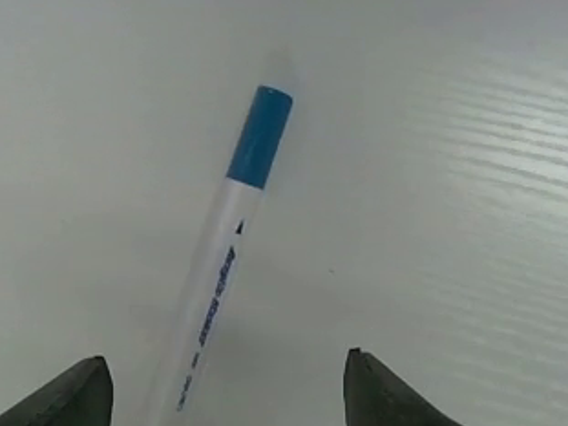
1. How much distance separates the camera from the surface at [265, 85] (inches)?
The depth is 9.5 in.
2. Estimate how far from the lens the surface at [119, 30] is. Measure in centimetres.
That's 25.2 cm.
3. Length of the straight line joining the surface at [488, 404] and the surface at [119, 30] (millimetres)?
~174 mm
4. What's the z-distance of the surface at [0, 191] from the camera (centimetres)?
Close to 25.6 cm.
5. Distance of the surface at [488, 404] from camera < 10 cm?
No.
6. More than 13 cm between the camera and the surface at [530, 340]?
Yes.
